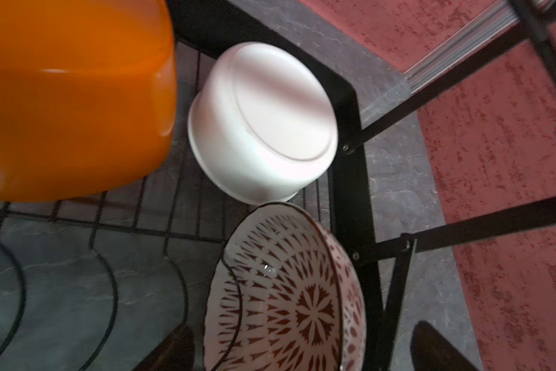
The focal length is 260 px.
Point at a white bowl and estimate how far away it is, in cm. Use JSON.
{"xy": [267, 121], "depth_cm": 16.1}
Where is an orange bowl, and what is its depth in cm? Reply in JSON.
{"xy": [48, 81], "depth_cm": 8.3}
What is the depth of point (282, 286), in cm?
16.6
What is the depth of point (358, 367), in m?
0.112
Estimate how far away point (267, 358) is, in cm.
15.5
